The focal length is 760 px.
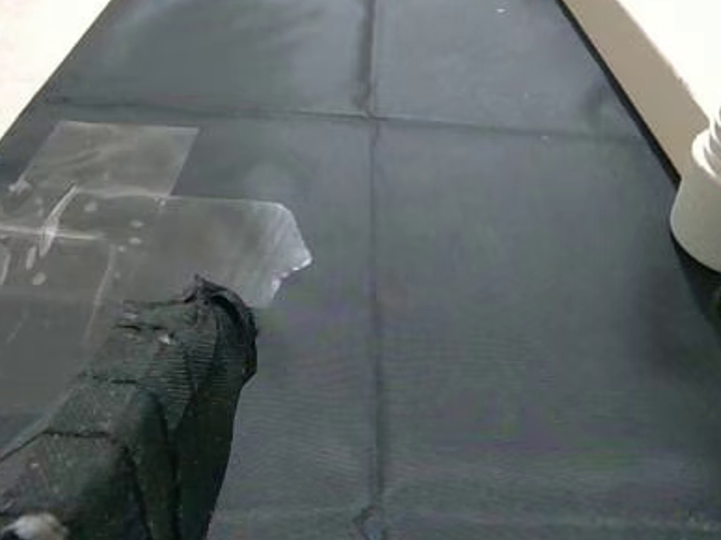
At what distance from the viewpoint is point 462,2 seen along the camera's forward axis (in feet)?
1.42

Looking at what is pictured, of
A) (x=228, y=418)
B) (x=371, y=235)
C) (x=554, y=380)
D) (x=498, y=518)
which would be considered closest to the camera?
(x=228, y=418)

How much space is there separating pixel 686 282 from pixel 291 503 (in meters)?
0.15

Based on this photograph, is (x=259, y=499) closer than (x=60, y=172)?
Yes

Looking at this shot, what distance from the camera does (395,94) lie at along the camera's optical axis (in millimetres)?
340

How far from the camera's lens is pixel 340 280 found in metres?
0.24

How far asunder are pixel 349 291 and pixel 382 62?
168 millimetres

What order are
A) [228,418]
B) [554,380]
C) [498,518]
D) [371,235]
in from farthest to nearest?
[371,235], [554,380], [498,518], [228,418]

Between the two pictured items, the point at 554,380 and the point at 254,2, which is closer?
the point at 554,380

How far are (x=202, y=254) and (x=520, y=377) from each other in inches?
4.24

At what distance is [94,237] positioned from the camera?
0.821ft

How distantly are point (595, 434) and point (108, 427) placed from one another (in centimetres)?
15.5

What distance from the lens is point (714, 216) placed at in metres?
0.25

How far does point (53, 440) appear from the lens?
0.07 m

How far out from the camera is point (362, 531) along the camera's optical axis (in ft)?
0.57

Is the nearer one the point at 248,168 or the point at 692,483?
the point at 692,483

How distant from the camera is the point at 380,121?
31.9 cm

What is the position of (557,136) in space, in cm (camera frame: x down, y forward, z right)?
(-5.8, 31.8, 8.6)

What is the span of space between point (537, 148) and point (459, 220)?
6.7cm

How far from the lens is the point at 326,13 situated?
406 mm

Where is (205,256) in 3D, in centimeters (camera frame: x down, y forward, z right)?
(-0.5, 24.6, -4.8)

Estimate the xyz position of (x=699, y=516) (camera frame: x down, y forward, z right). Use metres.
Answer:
(0.060, 0.178, 0.083)

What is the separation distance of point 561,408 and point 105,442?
15.7cm
